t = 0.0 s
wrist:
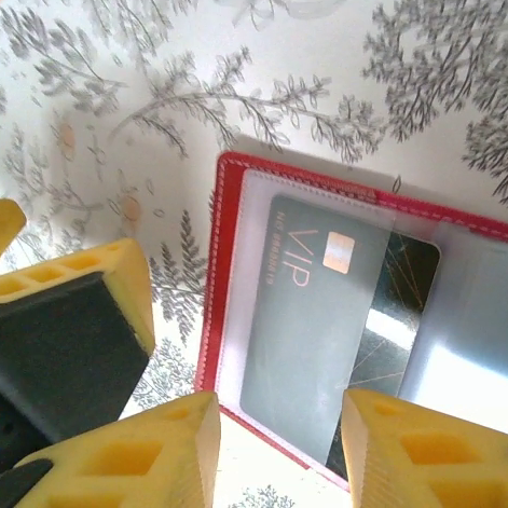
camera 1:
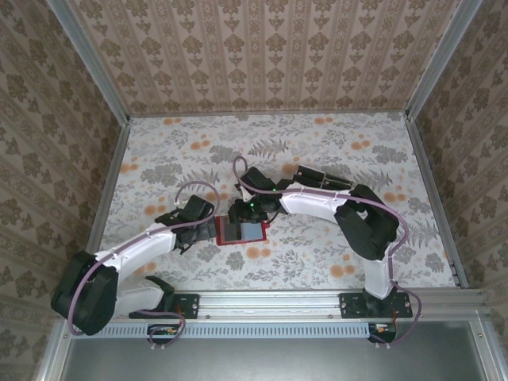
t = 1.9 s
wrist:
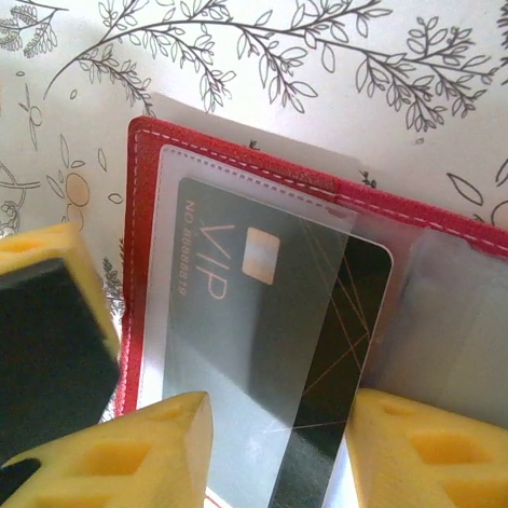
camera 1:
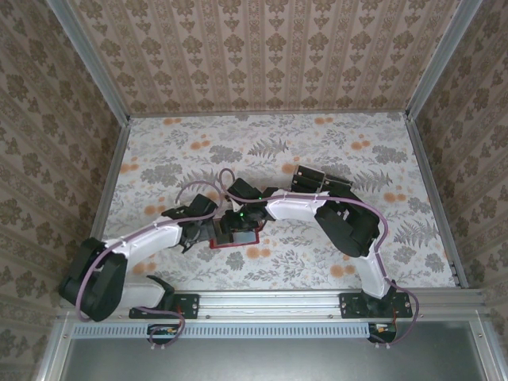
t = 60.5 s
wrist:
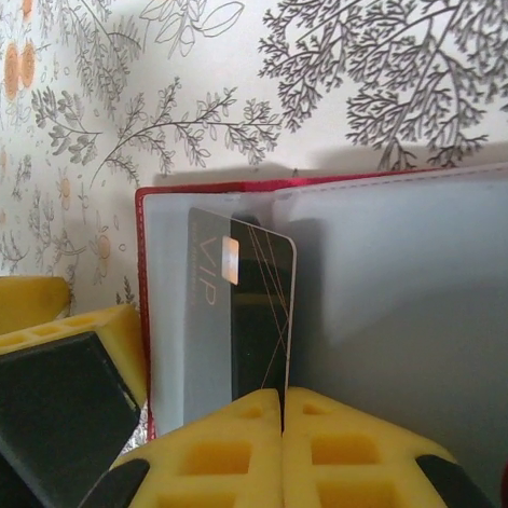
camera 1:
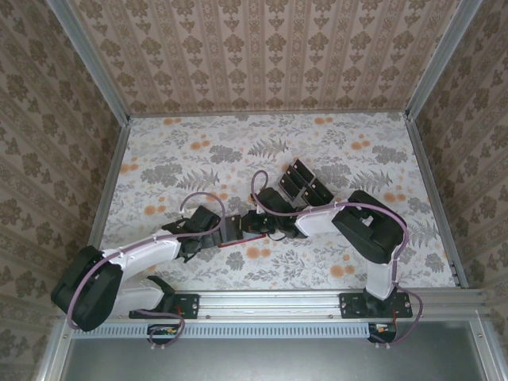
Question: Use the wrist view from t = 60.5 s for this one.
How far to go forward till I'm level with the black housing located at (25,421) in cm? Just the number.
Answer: 1.8

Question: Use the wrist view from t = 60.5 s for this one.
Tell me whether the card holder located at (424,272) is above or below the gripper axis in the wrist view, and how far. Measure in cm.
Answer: 3.3 up

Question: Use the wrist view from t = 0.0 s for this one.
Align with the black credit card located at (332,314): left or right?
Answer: right

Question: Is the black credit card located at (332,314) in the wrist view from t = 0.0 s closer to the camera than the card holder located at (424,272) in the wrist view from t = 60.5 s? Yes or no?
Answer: No

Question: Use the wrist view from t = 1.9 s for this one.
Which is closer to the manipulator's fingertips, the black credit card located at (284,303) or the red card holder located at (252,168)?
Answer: black credit card

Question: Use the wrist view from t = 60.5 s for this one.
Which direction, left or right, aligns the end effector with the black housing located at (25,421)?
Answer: left

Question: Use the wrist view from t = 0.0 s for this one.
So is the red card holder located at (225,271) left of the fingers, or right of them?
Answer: left

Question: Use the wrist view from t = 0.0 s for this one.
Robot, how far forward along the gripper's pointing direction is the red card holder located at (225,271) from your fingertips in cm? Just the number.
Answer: 7.6

